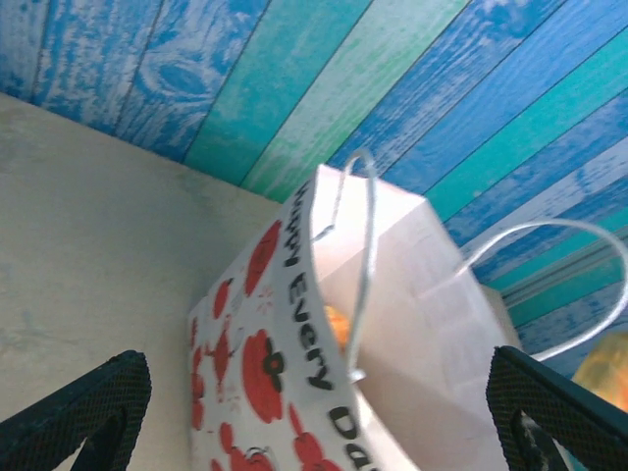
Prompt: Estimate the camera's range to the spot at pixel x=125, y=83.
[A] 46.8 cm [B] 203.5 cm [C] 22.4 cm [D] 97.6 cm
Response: [A]

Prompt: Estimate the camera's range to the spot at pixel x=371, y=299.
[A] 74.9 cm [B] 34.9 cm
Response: [B]

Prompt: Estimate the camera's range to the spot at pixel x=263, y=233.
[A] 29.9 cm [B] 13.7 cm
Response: [A]

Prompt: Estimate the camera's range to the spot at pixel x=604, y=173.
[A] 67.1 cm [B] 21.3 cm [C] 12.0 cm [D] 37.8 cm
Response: [A]

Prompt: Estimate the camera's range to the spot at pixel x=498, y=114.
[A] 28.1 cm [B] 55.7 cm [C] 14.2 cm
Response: [B]

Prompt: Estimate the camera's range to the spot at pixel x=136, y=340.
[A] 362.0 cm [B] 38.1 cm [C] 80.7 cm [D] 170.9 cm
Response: [B]

